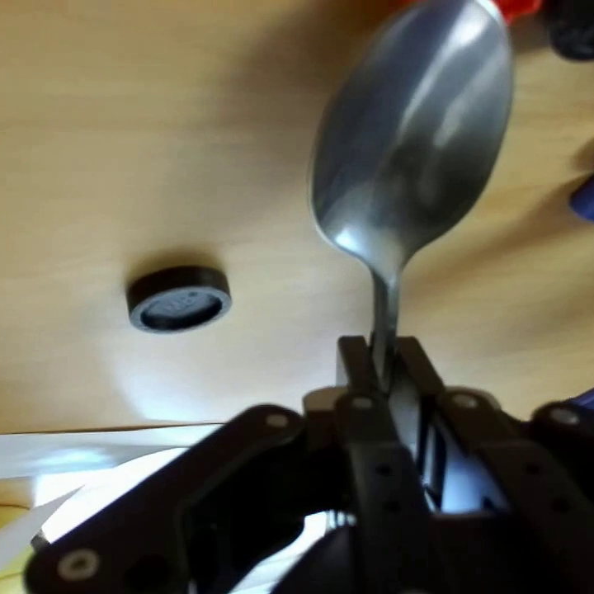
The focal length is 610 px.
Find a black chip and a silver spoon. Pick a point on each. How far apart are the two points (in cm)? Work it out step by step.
Black chip: pixel (180, 299), depth: about 18.5 cm
Silver spoon: pixel (418, 110), depth: about 11.3 cm
Offset across the image: about 6.6 cm
Depth offset = 18.5 - 11.3 = 7.2 cm
Total distance = sqrt(offset across the image^2 + depth offset^2) = sqrt(6.6^2 + 7.2^2) = 9.8 cm
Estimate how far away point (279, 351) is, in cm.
26.1
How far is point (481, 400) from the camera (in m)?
0.128
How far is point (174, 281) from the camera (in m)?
0.175
